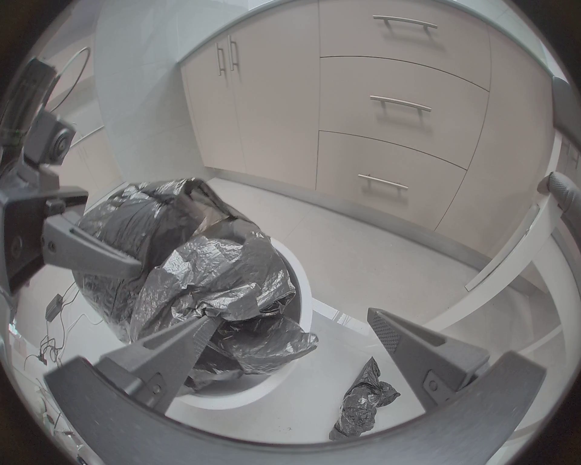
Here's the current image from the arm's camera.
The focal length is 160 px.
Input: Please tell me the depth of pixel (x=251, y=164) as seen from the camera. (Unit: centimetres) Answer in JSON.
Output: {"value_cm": 69.0}
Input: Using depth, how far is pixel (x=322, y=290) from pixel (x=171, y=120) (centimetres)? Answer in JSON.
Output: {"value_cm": 108.0}
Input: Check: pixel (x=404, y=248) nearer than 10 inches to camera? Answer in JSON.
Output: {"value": false}
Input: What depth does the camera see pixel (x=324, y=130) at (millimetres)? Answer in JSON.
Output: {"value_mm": 430}
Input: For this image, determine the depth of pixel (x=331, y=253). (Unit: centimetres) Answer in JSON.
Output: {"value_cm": 52.0}
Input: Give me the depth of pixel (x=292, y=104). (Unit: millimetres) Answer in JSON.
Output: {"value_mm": 419}
